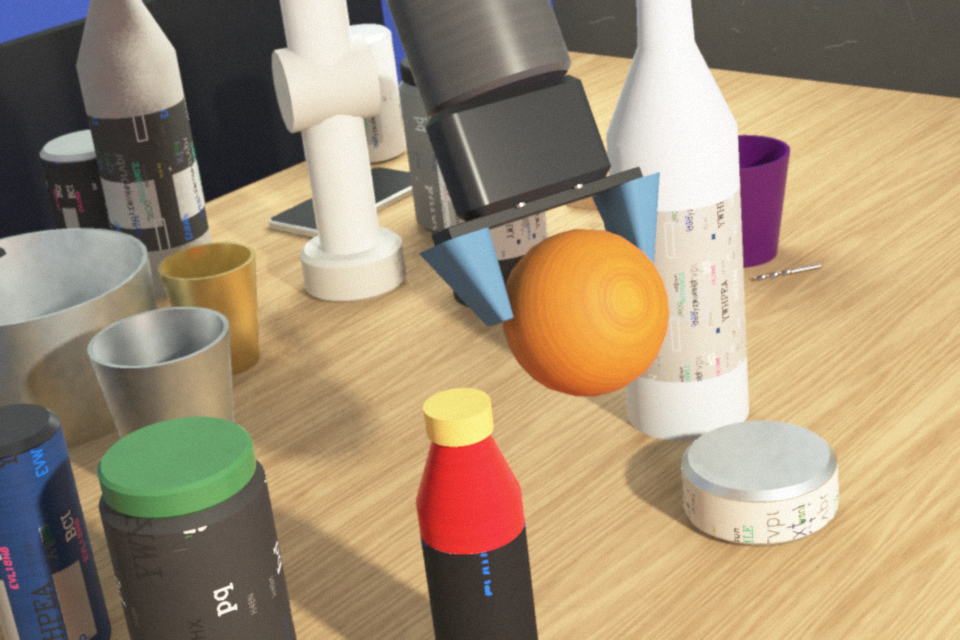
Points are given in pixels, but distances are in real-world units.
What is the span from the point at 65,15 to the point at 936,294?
4780 mm

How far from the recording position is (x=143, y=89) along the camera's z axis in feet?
3.894

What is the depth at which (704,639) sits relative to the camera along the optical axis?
2.542 feet

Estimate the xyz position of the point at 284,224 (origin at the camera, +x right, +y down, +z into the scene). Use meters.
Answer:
(-0.169, -0.083, 1.355)

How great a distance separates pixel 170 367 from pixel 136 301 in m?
0.168

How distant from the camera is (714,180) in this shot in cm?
89.1

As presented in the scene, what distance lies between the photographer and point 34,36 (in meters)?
1.640

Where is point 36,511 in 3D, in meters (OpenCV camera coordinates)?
(-0.217, 0.094, 0.766)

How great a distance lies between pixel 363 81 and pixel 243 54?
0.741m

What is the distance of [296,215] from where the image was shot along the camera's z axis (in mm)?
1370

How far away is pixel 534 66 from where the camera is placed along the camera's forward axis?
70.2 centimetres

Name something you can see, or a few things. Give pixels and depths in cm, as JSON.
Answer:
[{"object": "cup", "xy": [219, 291], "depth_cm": 107.3}]

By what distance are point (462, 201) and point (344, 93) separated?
45.6 cm

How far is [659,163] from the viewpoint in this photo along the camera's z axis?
0.883 m

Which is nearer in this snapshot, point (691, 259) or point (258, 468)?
point (258, 468)

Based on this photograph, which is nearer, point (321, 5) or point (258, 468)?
point (258, 468)

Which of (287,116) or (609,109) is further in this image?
(609,109)

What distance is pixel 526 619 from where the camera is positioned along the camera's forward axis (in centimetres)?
72.5
